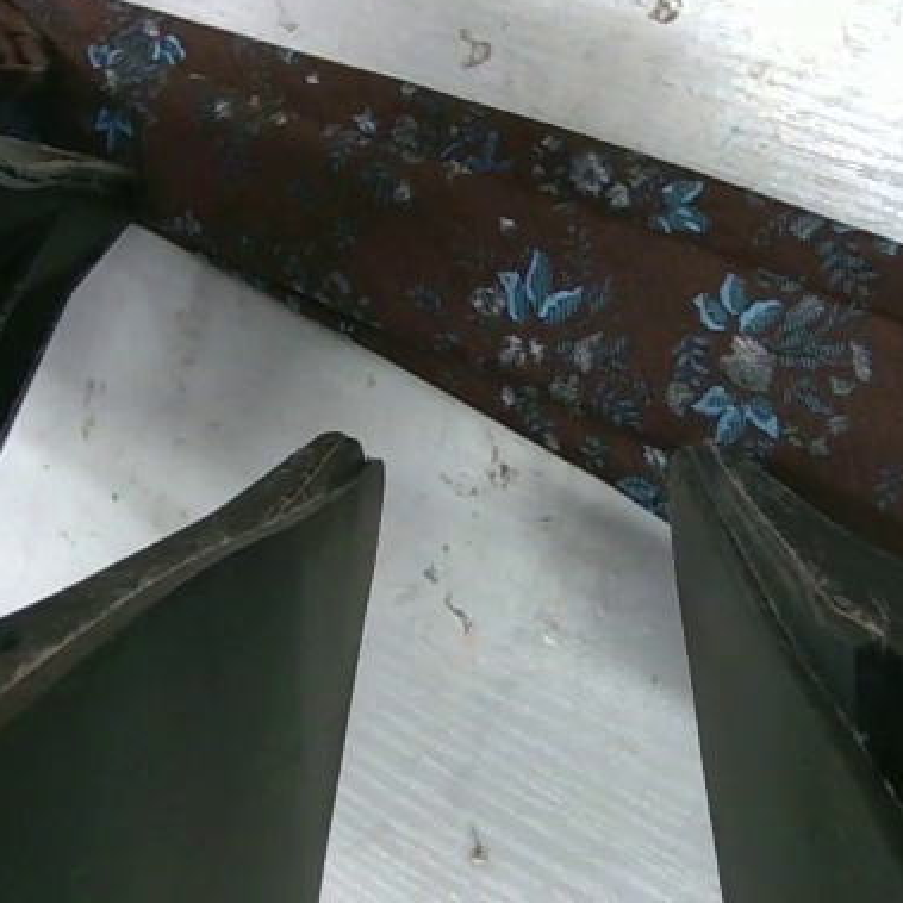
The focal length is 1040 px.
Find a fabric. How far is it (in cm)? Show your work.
Pixel: (649, 313)
Edges: (627, 493), (731, 186)
Span in the image = sqrt((731 - 627)**2 + (493 - 186)**2) = 324 px
Physical span ~ 5.3 cm
Depth = focal length * physical span / span in the image = 1040 * 5.3 / 324 = 17.0 cm
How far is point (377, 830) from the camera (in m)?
0.203
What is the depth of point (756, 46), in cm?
16.9
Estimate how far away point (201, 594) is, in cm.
8.6
